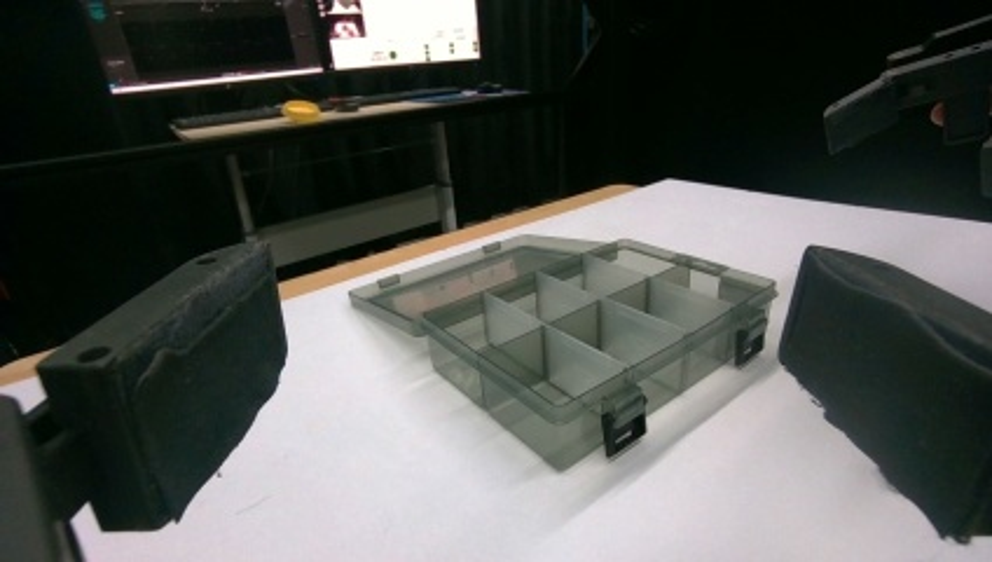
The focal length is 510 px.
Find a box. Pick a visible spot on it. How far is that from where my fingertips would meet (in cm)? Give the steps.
Where the fingertips would meet: at (541, 290), depth ≈ 11.2 cm
Box: at (539, 354), depth ≈ 30.8 cm
Ahead = object depth - fingertip depth = 30.8 - 11.2 = 19.6 cm
Right of the fingertips ≈ 1.6 cm
Down from the fingertips ≈ 4.2 cm
Straight-line distance = sqrt(ahead^2 + right^2 + down^2) = sqrt(19.6^2 + 1.6^2 + 4.2^2) = 20.1 cm
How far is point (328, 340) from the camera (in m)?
0.388
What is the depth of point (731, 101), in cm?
96.7
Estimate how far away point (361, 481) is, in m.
0.251
